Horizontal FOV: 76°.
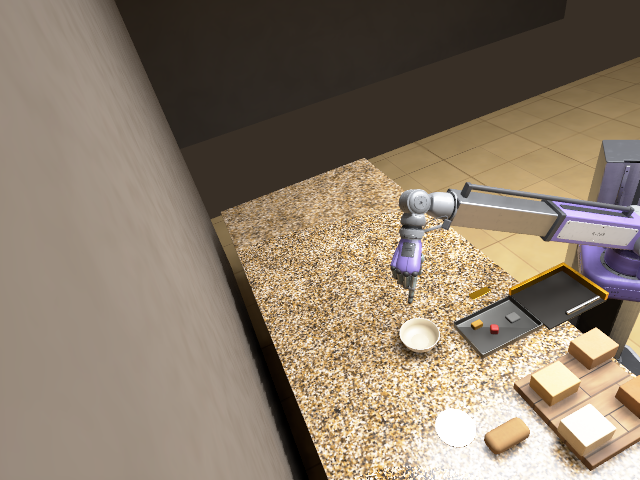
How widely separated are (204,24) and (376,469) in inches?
197.06

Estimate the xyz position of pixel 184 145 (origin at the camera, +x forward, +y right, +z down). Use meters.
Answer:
(5.346, -1.764, -1.230)

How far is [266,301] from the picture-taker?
1.558 meters

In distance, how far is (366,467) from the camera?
1.034 meters

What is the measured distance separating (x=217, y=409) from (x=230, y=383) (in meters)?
0.203

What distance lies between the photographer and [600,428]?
931 mm

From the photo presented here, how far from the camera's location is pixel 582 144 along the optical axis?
12.005ft

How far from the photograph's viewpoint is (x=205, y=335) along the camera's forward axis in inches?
26.19

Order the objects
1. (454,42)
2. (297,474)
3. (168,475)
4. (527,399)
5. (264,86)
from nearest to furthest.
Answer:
(168,475)
(527,399)
(297,474)
(264,86)
(454,42)

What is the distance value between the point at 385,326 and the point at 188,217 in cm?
72.0

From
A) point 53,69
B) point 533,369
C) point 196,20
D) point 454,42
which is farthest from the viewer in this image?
point 454,42

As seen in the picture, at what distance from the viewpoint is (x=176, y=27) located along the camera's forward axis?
4628 mm

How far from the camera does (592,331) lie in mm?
1121

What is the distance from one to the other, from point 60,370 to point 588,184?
148.65 inches

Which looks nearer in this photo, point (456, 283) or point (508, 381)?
point (508, 381)

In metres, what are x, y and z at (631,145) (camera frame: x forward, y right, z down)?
(1.360, 1.031, -0.313)

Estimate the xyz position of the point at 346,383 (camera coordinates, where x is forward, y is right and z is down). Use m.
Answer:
(1.227, 0.079, 0.429)

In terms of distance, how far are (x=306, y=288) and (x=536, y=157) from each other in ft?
9.833

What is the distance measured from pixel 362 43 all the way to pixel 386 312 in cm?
504.5

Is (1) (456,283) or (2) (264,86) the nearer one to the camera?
(1) (456,283)

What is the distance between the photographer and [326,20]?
5197mm

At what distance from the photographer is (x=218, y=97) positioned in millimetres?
5193
